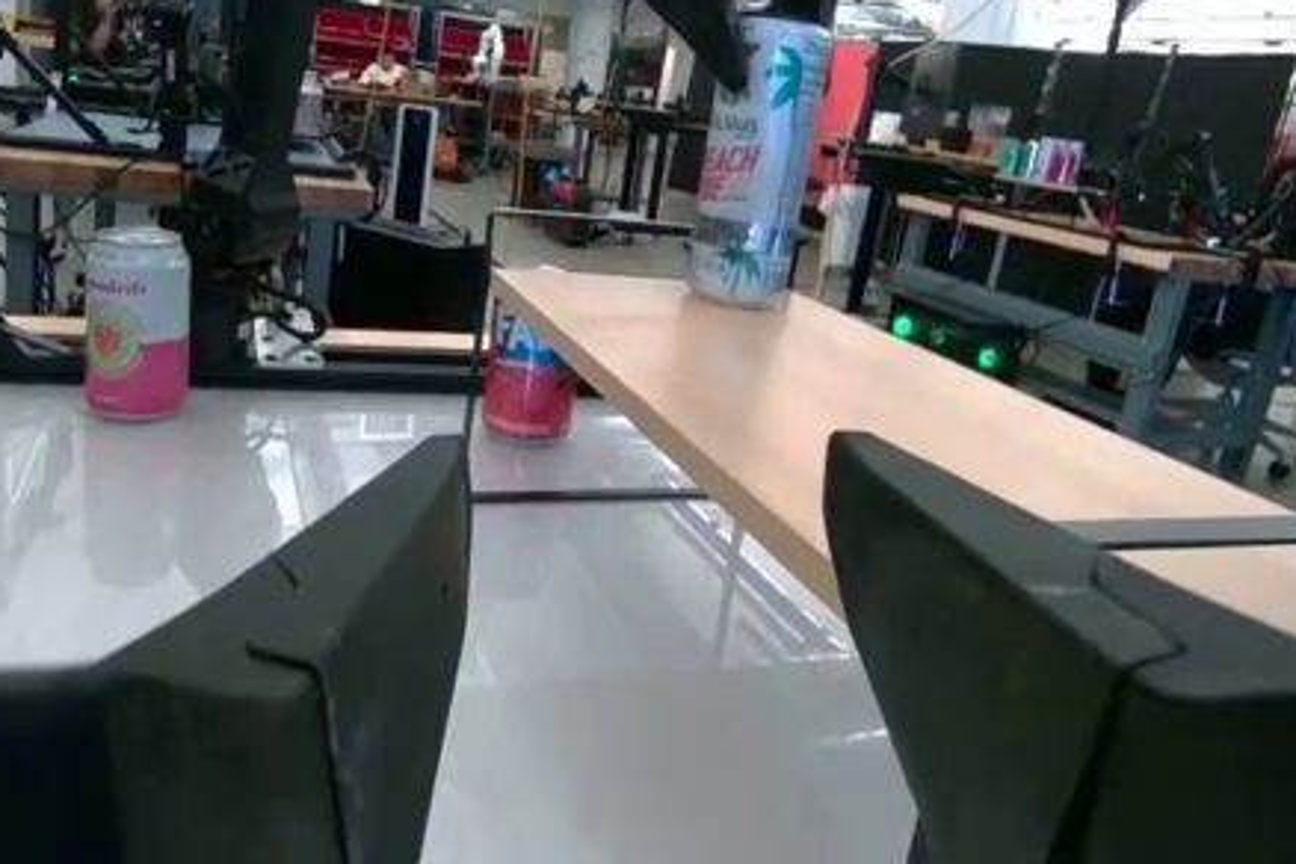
Along the camera's viewing axis, the red aluminium beverage can @ <531, 389> is 0.680 m out.
The estimated width of the silver-topped blue can @ <761, 143> is 0.056 m.
Judging from the image, the silver-topped blue can @ <761, 143> is about 0.151 m long.
